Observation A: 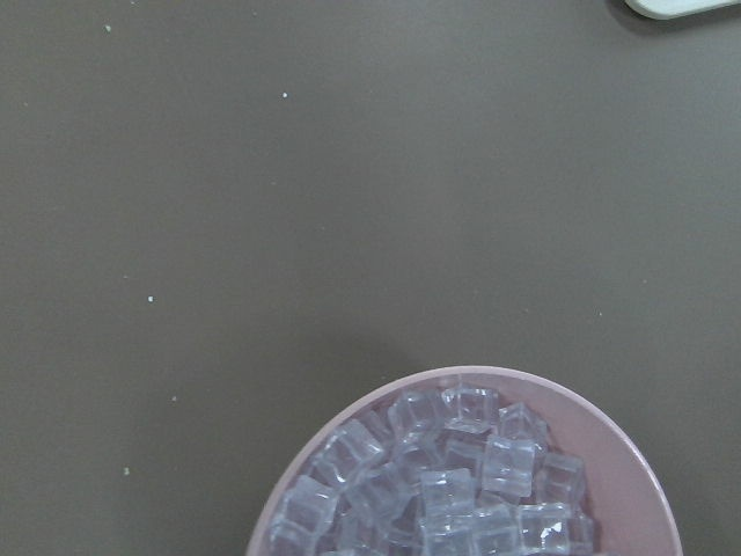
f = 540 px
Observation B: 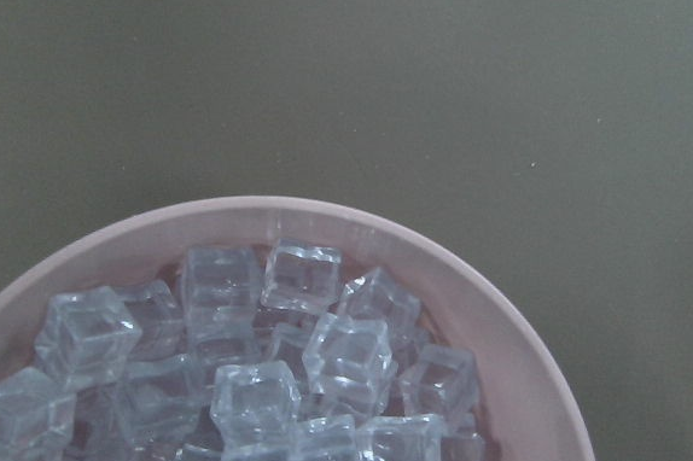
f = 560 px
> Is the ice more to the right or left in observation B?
left
